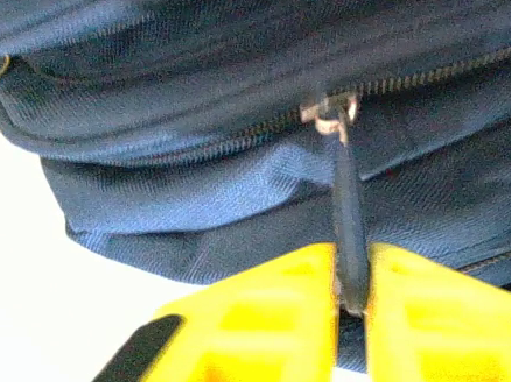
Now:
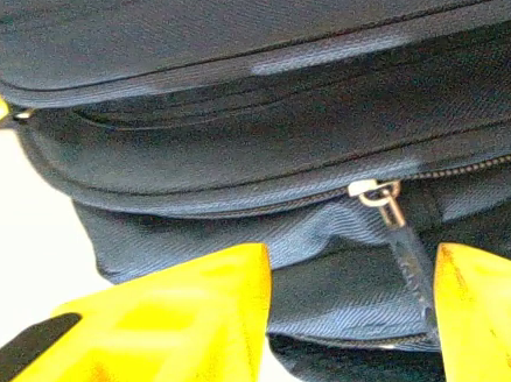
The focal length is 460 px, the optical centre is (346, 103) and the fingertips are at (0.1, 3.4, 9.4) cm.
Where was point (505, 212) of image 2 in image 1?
[493, 134]
